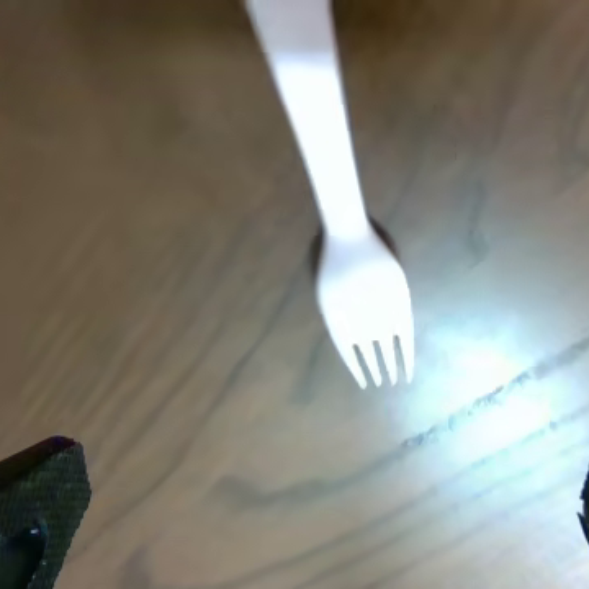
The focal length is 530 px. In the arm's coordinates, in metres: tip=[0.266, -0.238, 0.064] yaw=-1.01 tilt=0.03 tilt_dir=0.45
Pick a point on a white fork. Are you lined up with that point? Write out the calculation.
White fork: pixel (362, 283)
Spot straight below the gripper: (330, 318)
Offset right in the image: about 0.010 m
Offset up in the image: about 0.012 m
Image right, in the arm's axes = (cos(yaw), sin(yaw)) = (cos(-1.01), sin(-1.01)) = (0.532, -0.847)
Image up, in the arm's axes = (-sin(yaw), cos(yaw)) = (0.847, 0.532)
Move = offset right * image right + offset up * image up = 0.010 * (0.532, -0.847) + 0.012 * (0.847, 0.532) = (0.015, -0.002) m
New position = tip + move = (0.266, -0.238) + (0.015, -0.002) = (0.281, -0.240) m
Length of the move = sqrt(0.015^2 + (-0.002)^2) = 0.015 m
Lined up (within 0.02 m)? 0.015 < 0.02, so yes
